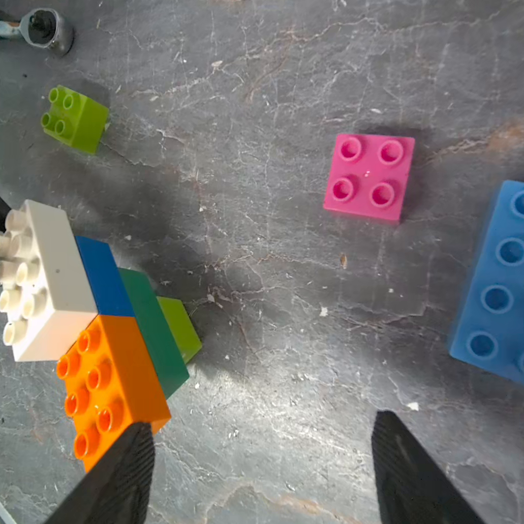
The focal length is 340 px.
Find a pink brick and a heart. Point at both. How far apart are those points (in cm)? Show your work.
Pink brick: pixel (370, 179), depth ≈ 14.3 cm
Heart: pixel (103, 318), depth ≈ 14.2 cm
Gap across the image ≈ 12.3 cm
Depth gap = 14.3 - 14.2 = 0.1 cm
Total distance = sqrt(gap across the image^2 + depth gap^2) = sqrt(12.3^2 + 0.1^2) = 12.3 cm
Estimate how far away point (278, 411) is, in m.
0.172
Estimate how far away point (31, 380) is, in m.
0.252
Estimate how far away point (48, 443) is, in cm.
24.2
